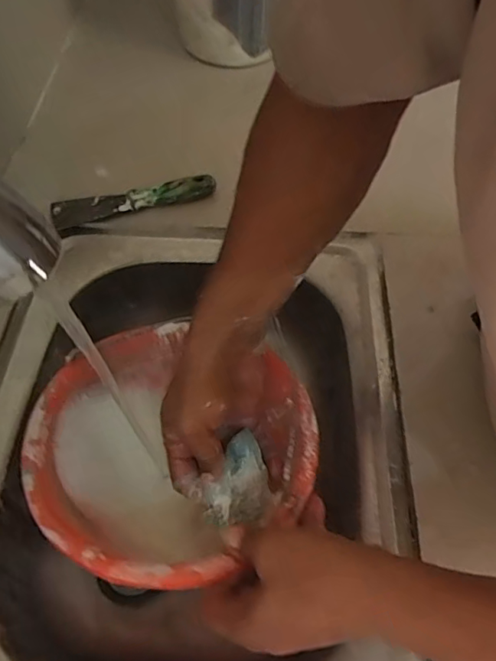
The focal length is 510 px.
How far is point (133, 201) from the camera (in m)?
0.614
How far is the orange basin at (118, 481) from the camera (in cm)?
47.4
